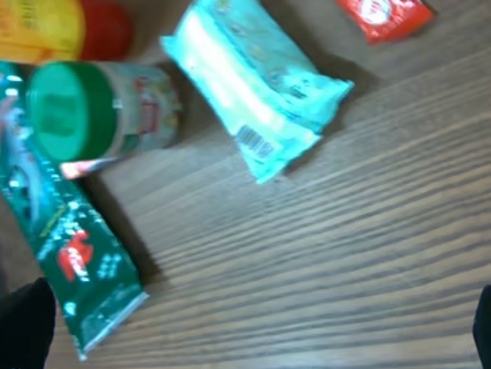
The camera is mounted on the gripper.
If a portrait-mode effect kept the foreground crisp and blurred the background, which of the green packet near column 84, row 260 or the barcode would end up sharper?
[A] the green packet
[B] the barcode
B
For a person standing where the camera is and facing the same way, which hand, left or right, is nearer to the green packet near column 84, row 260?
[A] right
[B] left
B
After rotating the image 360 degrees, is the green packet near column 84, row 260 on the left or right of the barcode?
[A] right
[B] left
B
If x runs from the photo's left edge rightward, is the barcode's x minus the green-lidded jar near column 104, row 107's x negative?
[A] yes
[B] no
B
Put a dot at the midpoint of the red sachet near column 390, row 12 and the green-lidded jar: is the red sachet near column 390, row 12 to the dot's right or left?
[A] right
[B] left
A
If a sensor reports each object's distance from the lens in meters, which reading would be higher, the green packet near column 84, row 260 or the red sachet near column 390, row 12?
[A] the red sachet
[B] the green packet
B
